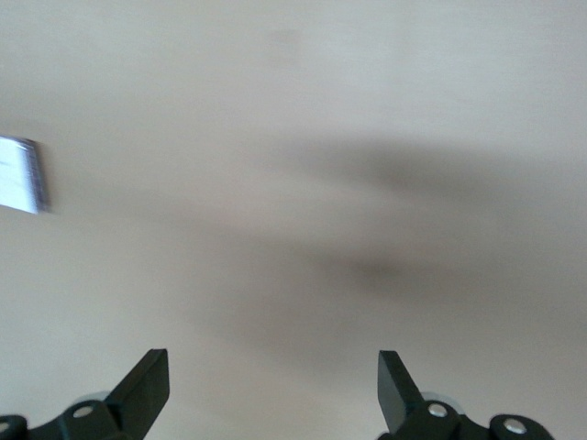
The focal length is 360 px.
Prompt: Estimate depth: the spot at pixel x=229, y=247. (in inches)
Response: around 14.5 in

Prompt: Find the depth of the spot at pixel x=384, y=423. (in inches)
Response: around 14.9 in

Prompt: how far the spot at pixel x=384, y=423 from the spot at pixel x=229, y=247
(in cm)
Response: around 25.1 cm

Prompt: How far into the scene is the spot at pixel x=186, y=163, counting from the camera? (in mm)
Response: around 351 mm

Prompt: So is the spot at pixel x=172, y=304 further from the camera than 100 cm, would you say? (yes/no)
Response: no

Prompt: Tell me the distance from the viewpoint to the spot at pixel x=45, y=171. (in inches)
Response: around 16.3 in

